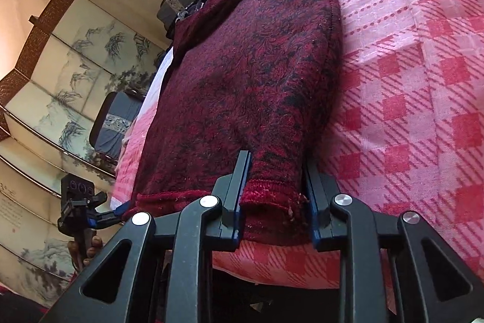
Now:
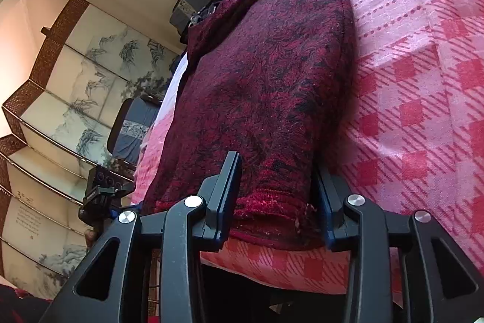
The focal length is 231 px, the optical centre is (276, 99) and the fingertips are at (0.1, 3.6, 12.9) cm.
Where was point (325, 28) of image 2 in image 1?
[313, 24]
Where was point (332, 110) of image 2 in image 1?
[321, 104]
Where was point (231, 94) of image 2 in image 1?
[216, 88]
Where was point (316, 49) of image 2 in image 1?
[304, 44]
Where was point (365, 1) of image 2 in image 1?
[353, 0]
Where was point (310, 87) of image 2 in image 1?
[298, 81]
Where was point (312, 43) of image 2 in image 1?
[299, 39]
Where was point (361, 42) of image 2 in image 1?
[347, 39]
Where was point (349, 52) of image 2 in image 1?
[336, 48]
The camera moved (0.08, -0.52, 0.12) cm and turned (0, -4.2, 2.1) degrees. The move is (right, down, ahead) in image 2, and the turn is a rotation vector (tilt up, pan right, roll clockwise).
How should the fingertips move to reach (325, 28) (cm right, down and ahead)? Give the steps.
In image 1: (313, 24)
Lens distortion: small
With the camera's turn undone = (313, 24) rotated by (0, 4.2, -2.1) degrees = (328, 21)
Disparity in y = 21 - 28 = -7 px, too small to triangulate
Estimated depth ≈ 15.7 cm
Right of the camera ≈ 3.5 cm
Down from the camera ≈ -5.1 cm
Offset = (right, down, depth) - fingertips = (3.5, -5.1, 15.7) - (0.1, 3.6, 12.9) = (3.4, -8.7, 2.8) cm
Is that point where the fingertips would close? no
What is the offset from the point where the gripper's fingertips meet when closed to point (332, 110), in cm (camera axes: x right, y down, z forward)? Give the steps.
In image 1: (321, 104)
Lens distortion: small
With the camera's turn undone = (321, 104) rotated by (0, 4.2, -2.1) degrees = (339, 102)
Disparity in y = 102 - 110 = -8 px, too small to triangulate
Estimated depth ≈ 13.4 cm
Right of the camera = (x - centre x) · depth / focal length = (332 - 276) · 13.4 / 231 = 3.2 cm
Down from the camera = (y - centre y) · depth / focal length = (110 - 99) · 13.4 / 231 = 0.6 cm
Offset = (right, down, depth) - fingertips = (3.2, 0.6, 13.4) - (0.1, 3.6, 12.9) = (3.1, -3.0, 0.5) cm
Is that point where the fingertips would close? no
